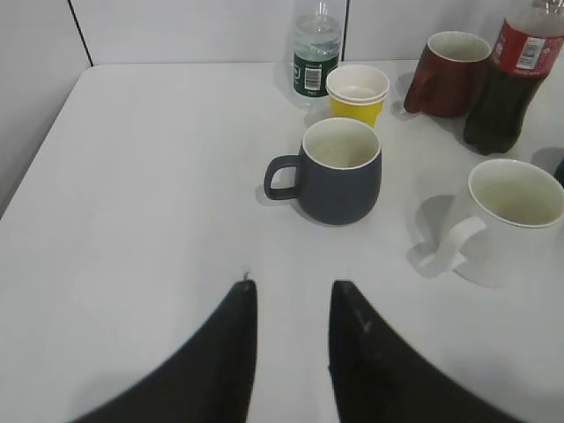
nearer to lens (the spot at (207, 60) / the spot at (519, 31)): The spot at (519, 31).
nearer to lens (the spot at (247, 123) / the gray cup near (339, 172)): The gray cup near (339, 172).
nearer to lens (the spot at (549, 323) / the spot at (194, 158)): The spot at (549, 323).
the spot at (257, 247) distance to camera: 16.8 in.
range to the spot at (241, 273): 16.0 in.
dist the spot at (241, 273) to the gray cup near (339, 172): 5.1 in.
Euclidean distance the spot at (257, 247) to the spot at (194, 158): 6.2 in.
